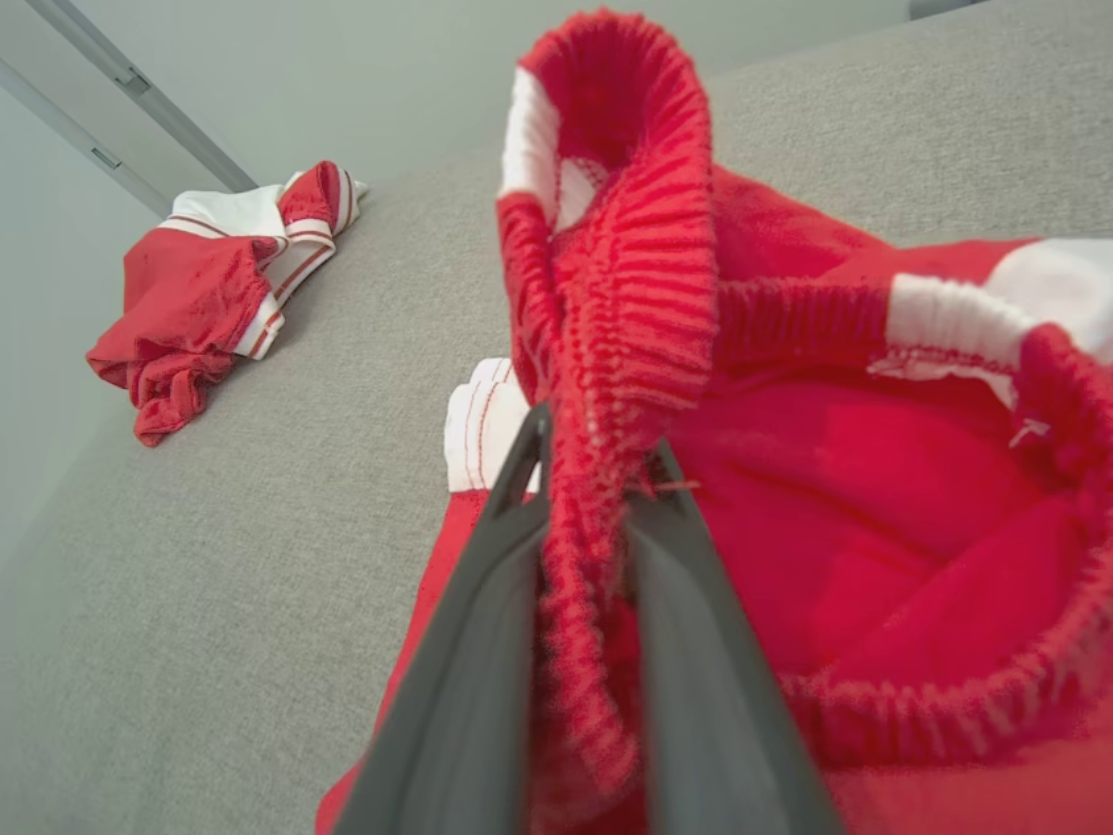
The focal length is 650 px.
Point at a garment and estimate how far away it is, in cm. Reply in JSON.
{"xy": [223, 261], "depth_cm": 36.1}
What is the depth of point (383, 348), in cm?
31.9
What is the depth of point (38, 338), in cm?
79.2
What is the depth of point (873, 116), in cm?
24.8
